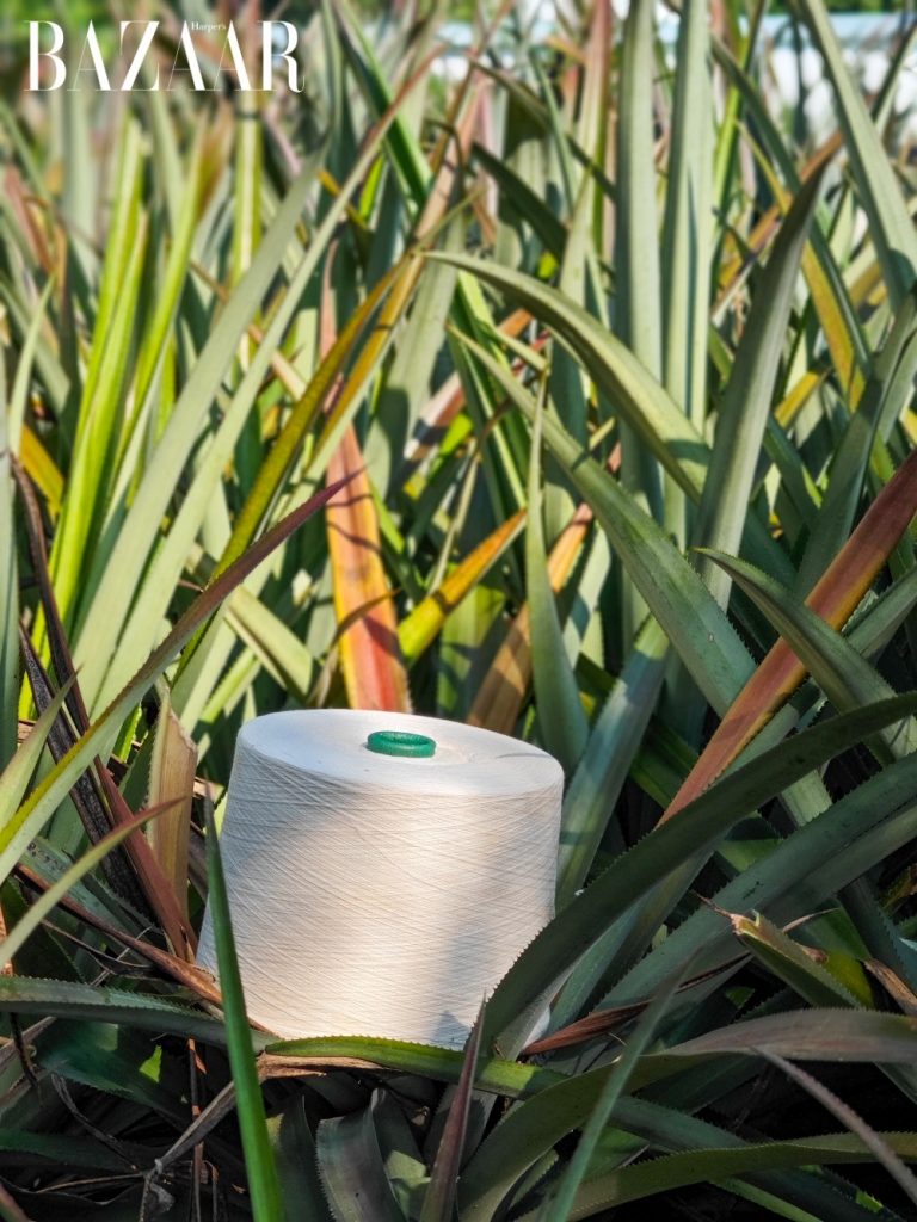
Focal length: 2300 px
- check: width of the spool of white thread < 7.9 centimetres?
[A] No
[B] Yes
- [A] No
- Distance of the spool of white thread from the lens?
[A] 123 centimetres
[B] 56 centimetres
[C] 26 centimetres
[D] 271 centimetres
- [A] 123 centimetres
